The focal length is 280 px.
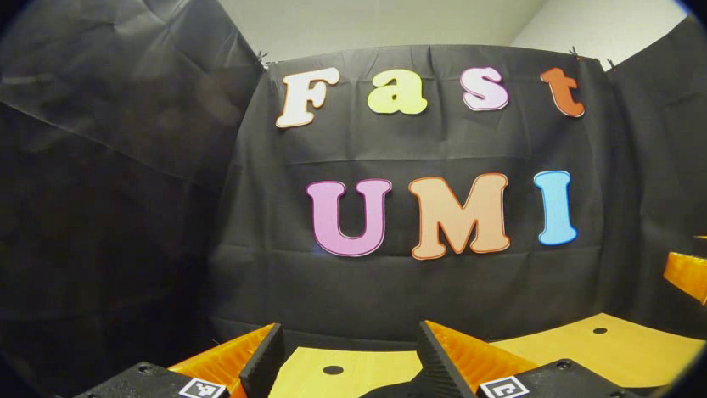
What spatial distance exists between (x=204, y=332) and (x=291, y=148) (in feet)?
2.929

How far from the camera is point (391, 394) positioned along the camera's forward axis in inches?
16.66

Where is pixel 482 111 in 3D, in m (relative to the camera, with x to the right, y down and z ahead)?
(0.479, -0.367, 0.868)

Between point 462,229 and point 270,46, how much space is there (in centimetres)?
277.2

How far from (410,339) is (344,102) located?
3.349ft

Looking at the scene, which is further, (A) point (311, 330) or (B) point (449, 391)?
(A) point (311, 330)

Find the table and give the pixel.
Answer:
[608,355]

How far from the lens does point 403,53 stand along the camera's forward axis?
100.5 centimetres

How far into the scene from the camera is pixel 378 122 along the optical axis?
957 mm

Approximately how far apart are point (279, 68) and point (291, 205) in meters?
0.807

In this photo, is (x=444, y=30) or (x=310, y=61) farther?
(x=444, y=30)

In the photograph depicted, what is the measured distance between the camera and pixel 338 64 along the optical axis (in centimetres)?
107.5

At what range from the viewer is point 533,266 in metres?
0.709

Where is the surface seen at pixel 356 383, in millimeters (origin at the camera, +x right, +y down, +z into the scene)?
(6, 490, 492)

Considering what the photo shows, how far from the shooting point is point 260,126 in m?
1.091

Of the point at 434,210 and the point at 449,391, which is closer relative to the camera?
the point at 449,391

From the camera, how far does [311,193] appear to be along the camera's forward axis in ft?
3.125

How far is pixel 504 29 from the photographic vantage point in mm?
1726
